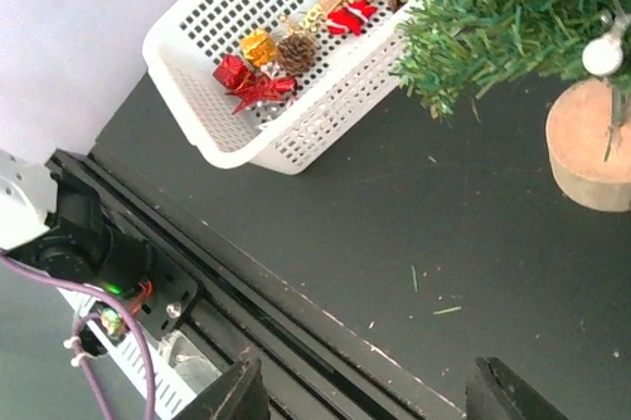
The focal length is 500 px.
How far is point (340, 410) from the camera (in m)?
0.402
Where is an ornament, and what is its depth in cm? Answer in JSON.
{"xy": [258, 47], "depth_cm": 57.1}
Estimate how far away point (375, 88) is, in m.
0.474
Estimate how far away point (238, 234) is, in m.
0.519
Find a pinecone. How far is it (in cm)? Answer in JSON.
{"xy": [297, 48], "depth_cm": 54.2}
